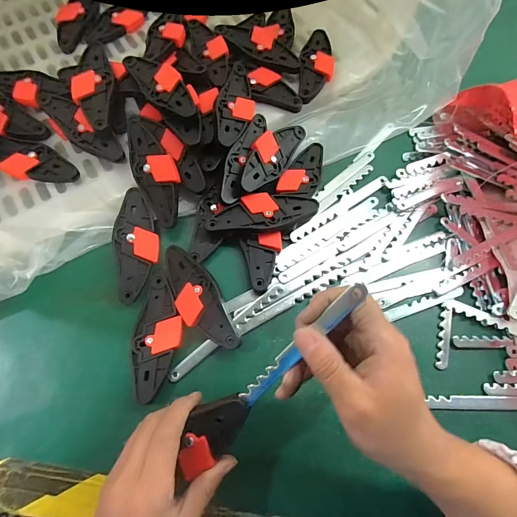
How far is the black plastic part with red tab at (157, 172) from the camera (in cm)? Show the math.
Opposite edges: (128, 119), (178, 212)
True size ≈ 12.0 cm
Apparent size = √((178 − 128)² + (212 − 119)²) = 106 px
Focal length ≈ 340 px
Distance = focal length × true size ÷ apparent size = 340 × 12.0 ÷ 106 = 38.5 cm
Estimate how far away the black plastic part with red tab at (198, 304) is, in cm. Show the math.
Opposite edges: (174, 245), (219, 346)
True size ≈ 11.5 cm
Apparent size = √((219 − 174)² + (346 − 245)²) = 111 px
Distance = focal length × true size ÷ apparent size = 340 × 11.5 ÷ 111 = 35.2 cm
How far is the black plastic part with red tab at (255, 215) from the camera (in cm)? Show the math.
Opposite edges: (210, 213), (317, 212)
True size ≈ 12.1 cm
Apparent size = √((317 − 210)² + (213 − 212)²) = 107 px
Distance = focal length × true size ÷ apparent size = 340 × 12.1 ÷ 107 = 38.4 cm
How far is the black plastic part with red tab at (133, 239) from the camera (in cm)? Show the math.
Opposite edges: (129, 189), (142, 290)
True size ≈ 11.2 cm
Apparent size = √((142 − 129)² + (290 − 189)²) = 102 px
Distance = focal length × true size ÷ apparent size = 340 × 11.2 ÷ 102 = 37.3 cm
